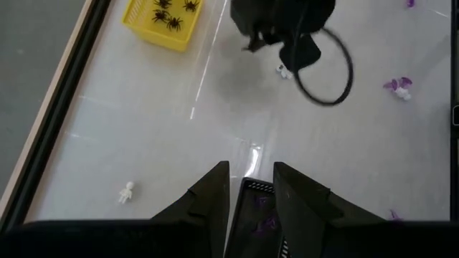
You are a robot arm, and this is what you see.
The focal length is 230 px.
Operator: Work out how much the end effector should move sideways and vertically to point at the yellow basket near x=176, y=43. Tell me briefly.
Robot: That's 0.105 meters left and 0.061 meters up.
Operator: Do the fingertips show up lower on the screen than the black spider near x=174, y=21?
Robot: Yes.
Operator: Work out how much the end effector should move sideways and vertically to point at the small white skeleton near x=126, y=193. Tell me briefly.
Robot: That's 0.177 meters left and 0.162 meters down.
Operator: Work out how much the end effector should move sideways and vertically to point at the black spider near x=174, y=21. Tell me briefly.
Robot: That's 0.120 meters left and 0.100 meters up.
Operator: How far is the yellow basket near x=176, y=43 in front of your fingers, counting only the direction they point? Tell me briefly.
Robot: Estimated 0.317 meters.
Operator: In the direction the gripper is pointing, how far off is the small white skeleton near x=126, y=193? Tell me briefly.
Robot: About 0.213 meters, forward only.
